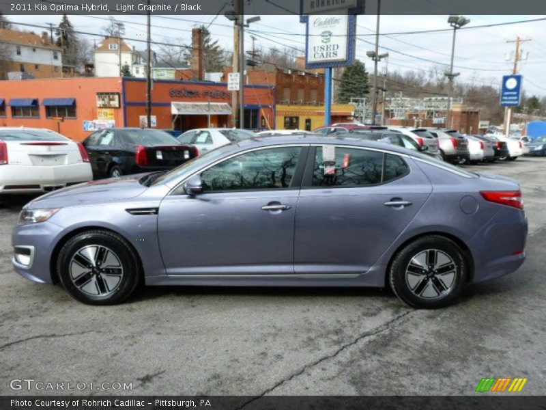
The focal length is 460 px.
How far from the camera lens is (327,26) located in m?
22.2

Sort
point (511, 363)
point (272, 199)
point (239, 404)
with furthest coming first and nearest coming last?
point (272, 199) → point (511, 363) → point (239, 404)

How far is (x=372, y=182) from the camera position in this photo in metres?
4.11

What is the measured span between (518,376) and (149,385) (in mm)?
2442

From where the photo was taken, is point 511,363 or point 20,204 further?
point 20,204

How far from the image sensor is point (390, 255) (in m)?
4.04

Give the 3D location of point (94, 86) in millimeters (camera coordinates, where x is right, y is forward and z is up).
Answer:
(-13000, 33312, 8625)

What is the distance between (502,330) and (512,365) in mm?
593

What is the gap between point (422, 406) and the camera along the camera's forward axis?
9.05 ft

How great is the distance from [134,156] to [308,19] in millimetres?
15984

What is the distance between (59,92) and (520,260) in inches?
1491

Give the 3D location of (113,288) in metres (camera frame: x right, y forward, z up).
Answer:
(-1.42, 4.07, -0.74)

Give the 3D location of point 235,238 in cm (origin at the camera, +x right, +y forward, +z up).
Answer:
(-33, 398, -29)

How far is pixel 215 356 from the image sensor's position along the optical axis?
3.27 m

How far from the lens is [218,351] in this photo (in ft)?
10.9

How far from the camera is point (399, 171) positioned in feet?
13.6

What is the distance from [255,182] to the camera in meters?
4.09

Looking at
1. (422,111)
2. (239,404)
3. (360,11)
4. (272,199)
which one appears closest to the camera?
(239,404)

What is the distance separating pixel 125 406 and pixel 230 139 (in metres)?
12.0

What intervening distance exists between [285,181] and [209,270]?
3.41 feet

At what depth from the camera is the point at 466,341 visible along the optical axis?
3566 millimetres

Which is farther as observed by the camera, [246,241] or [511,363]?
[246,241]

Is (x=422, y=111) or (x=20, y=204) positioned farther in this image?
(x=422, y=111)
